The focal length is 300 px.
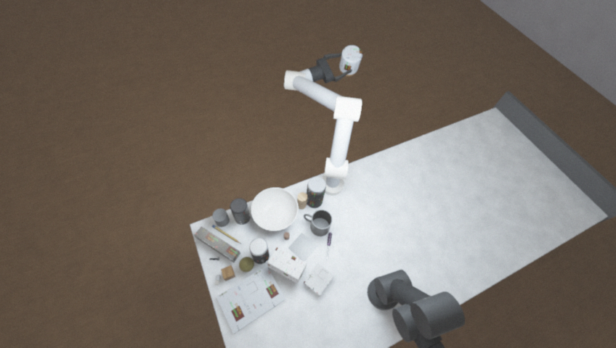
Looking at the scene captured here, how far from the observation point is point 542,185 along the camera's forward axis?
4.618ft

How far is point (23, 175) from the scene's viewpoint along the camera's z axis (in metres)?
2.00

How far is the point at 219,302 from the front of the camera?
1.06 meters

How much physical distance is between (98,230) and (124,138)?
0.72 m

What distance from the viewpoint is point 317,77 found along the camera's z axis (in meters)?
1.32

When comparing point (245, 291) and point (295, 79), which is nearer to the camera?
point (245, 291)

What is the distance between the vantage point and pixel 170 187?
79.50 inches

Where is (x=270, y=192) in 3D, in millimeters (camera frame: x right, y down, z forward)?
(-159, 79, 1260)

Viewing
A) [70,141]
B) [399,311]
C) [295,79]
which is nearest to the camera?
[399,311]

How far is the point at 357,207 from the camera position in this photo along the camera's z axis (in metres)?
1.29

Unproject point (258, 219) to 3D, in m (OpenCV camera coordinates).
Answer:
(-0.203, 0.185, 1.213)

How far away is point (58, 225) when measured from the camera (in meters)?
1.84

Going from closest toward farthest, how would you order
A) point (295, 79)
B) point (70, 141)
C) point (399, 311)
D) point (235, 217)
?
point (399, 311)
point (235, 217)
point (295, 79)
point (70, 141)

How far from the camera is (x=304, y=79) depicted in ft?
4.09

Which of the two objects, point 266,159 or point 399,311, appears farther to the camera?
point 266,159

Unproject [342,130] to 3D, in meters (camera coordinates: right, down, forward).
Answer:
(0.126, -0.160, 1.081)

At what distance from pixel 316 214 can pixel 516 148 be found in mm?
1120

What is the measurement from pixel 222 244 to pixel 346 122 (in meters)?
0.66

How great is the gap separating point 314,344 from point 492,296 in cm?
131.7

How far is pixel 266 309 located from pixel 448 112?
2.24 metres

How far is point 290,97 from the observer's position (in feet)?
8.26

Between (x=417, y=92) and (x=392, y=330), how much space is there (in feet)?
7.04

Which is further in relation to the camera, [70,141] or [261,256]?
[70,141]
